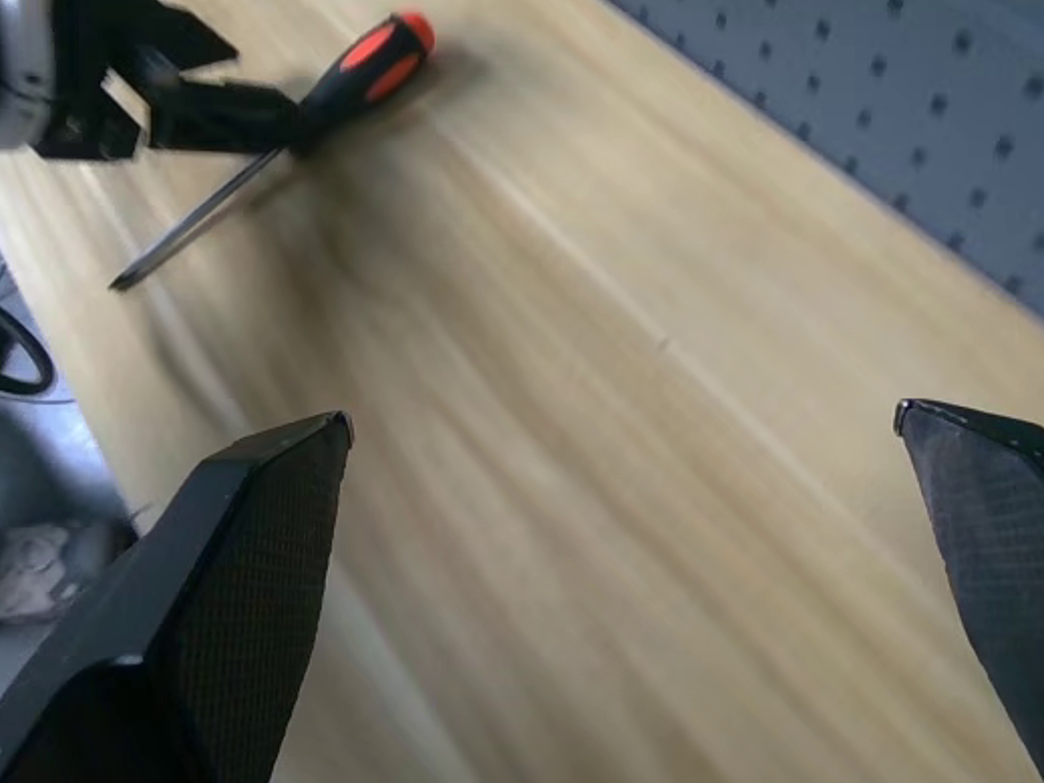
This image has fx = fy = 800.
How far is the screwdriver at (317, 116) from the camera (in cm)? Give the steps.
Physical span ≈ 17.7 cm
Edges: (117, 289), (427, 23)
Span in pixels = √((427 − 117)² + (289 − 23)²) = 408 px
Depth = focal length × physical span / span in pixels = 800 × 17.7 / 408 = 34.7 cm
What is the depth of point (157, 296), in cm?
33.0
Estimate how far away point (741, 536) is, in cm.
25.2
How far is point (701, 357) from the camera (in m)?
0.28
